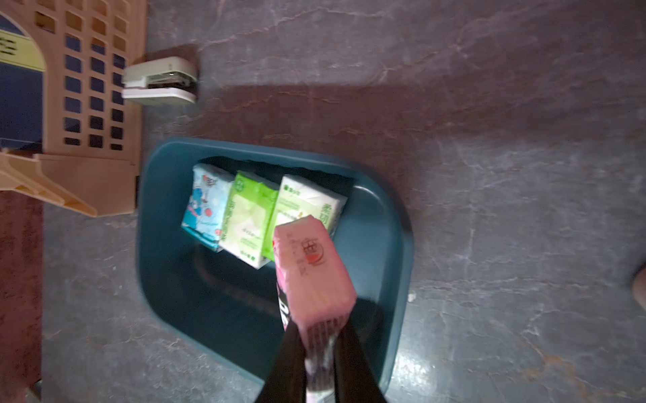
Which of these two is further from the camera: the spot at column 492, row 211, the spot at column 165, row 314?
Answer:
The spot at column 165, row 314.
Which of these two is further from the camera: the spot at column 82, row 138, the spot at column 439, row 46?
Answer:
The spot at column 82, row 138.
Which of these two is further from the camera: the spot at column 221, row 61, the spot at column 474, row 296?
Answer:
The spot at column 221, row 61.
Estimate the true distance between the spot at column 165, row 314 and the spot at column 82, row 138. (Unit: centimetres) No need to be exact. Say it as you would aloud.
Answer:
Twenty-one centimetres.
